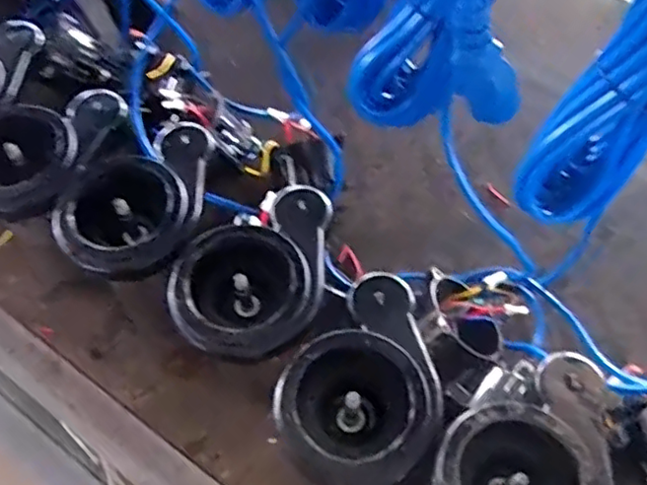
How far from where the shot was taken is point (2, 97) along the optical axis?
0.632 m

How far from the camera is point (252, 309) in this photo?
1.828 feet

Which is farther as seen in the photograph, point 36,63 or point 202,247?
point 36,63

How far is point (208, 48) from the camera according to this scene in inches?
36.19

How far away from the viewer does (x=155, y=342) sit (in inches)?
26.14

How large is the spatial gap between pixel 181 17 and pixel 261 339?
0.549 meters

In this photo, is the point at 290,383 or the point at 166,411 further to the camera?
the point at 166,411

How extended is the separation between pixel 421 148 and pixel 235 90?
0.375 m

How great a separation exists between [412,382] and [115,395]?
1.121 ft

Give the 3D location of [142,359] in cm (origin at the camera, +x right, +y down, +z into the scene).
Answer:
(-19.2, 12.4, 66.1)

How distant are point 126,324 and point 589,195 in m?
0.495

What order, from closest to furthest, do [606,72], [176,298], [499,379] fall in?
1. [606,72]
2. [176,298]
3. [499,379]

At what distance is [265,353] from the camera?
49.6 centimetres

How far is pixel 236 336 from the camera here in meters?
0.492

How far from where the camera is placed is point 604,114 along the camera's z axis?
0.318 metres

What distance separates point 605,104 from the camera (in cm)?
31.4

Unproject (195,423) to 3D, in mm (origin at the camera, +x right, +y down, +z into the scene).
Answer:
(-129, 183, 629)

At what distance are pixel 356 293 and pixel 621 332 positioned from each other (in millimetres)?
333

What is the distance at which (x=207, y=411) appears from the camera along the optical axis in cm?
63.2

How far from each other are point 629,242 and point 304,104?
424 millimetres

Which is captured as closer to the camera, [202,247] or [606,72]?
[606,72]

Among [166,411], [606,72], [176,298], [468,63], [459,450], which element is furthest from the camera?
[166,411]

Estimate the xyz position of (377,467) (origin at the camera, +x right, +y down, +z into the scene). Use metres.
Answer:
(0.038, 0.161, 0.441)
